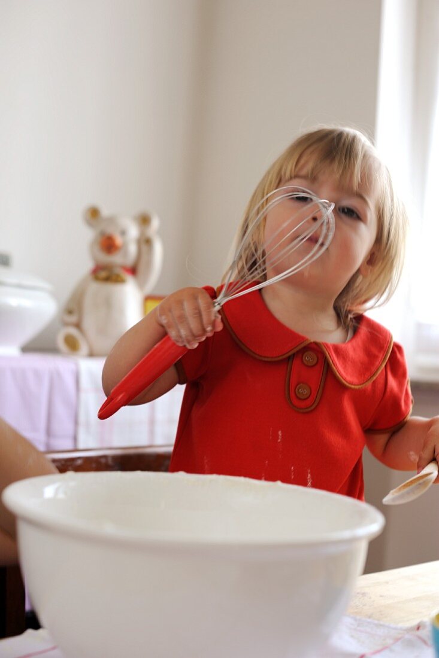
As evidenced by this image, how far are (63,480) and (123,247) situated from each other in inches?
49.5

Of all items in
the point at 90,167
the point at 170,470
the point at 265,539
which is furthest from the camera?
the point at 90,167

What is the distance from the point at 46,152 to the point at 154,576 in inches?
64.1

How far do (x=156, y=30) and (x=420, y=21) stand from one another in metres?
0.70

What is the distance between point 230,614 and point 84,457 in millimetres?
631

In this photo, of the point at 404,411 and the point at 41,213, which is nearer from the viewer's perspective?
the point at 404,411

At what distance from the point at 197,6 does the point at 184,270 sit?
0.74m

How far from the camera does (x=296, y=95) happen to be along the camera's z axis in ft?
5.87

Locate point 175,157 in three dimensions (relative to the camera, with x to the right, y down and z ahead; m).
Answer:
(-0.12, -0.48, 2.03)

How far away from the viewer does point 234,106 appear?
6.48ft

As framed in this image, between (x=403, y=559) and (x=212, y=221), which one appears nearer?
(x=403, y=559)

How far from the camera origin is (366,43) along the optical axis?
1.61 m

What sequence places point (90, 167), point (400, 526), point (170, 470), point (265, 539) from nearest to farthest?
point (265, 539) → point (170, 470) → point (400, 526) → point (90, 167)

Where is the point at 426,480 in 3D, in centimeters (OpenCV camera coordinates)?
(14, 10, 48)

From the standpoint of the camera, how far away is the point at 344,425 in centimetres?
76

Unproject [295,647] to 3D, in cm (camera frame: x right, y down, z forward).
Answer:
(3, 12, 27)

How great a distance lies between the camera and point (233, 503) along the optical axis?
375 mm

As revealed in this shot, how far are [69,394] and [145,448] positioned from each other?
1.18ft

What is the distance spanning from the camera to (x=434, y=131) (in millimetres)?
1636

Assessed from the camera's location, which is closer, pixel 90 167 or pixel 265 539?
pixel 265 539

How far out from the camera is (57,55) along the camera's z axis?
175 centimetres

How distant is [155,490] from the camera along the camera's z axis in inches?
14.5

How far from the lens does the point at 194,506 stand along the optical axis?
37 centimetres
